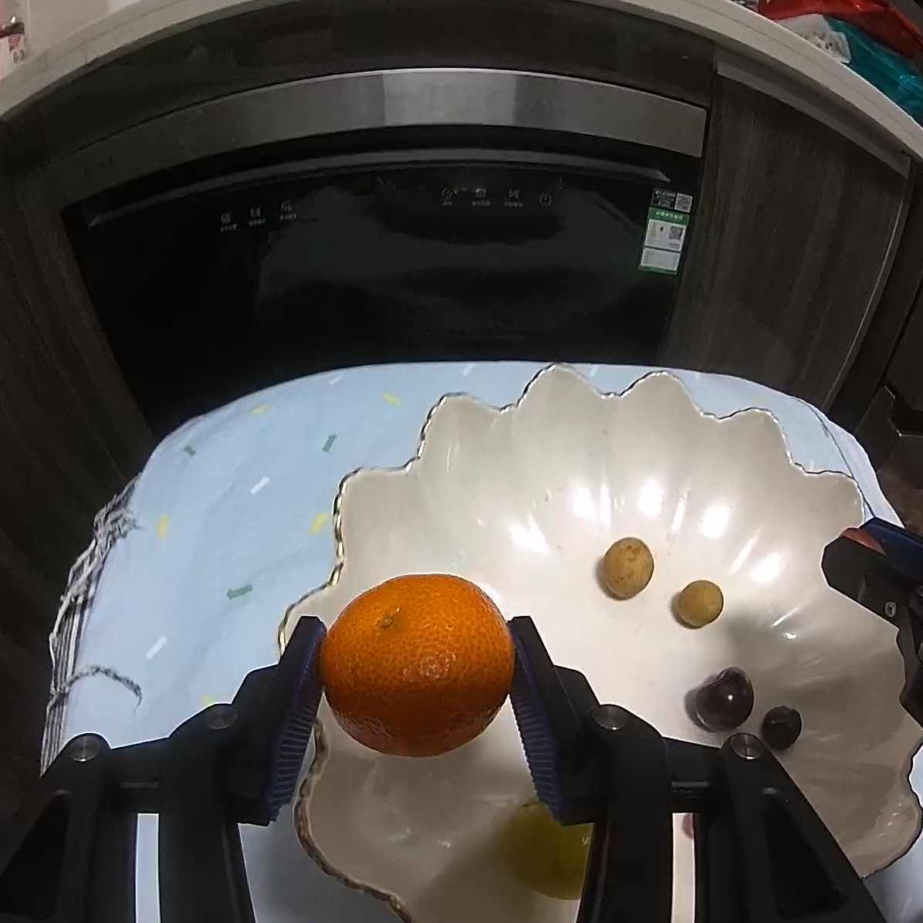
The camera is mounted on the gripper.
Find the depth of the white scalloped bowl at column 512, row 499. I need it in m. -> 0.220 meters
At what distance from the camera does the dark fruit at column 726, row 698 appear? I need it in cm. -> 15.4 centimeters
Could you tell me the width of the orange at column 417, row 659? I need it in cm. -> 4.1 centimeters
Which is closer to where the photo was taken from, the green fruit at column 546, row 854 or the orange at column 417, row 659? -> the orange
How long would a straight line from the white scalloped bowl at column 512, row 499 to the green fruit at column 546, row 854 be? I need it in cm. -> 15.3 centimeters
